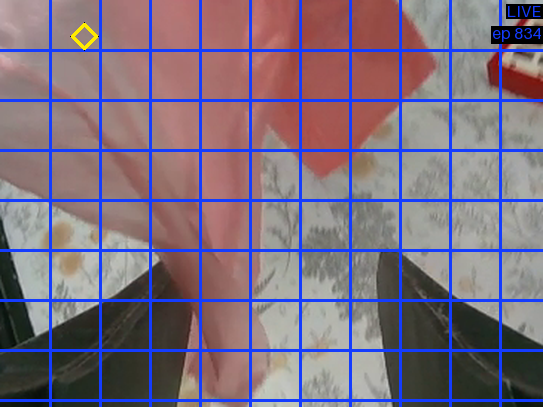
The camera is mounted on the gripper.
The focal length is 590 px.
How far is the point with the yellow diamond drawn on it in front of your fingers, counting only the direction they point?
~40 millimetres
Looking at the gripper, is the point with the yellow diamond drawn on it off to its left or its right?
left
